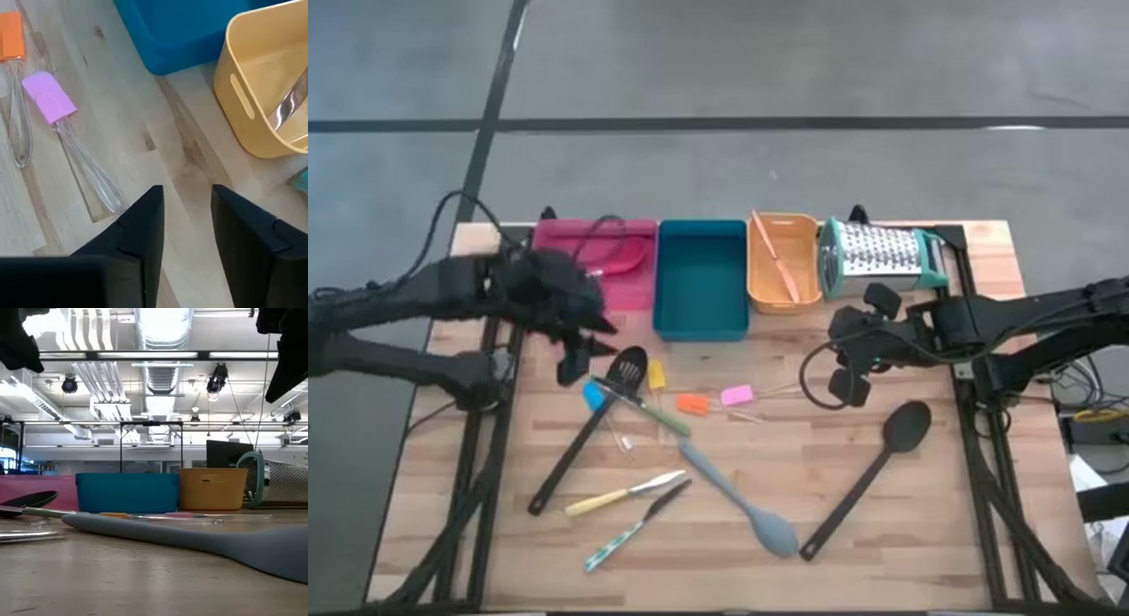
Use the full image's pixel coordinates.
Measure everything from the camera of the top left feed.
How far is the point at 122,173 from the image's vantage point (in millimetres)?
282

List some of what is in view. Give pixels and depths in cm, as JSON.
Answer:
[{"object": "orange tray", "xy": [257, 64], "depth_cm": 33.5}]

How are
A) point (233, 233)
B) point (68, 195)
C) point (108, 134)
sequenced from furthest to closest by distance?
point (108, 134) → point (68, 195) → point (233, 233)

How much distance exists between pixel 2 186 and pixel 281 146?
255 mm

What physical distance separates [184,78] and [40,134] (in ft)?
0.552

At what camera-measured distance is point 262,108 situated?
0.321 metres

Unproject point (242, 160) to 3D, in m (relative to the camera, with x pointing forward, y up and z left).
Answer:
(0.302, -0.007, -0.098)

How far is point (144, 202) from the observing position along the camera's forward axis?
0.287 feet

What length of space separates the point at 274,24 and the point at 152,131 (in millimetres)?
171

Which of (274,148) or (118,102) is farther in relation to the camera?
(118,102)

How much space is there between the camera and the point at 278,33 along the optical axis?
0.301m

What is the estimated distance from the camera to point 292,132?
1.035 ft

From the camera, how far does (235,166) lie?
29.9 cm

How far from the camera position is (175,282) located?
260 mm

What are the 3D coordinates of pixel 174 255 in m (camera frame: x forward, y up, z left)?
(0.267, -0.097, -0.020)

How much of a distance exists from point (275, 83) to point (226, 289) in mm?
240

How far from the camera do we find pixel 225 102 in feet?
0.975

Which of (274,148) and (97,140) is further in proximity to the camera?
(97,140)
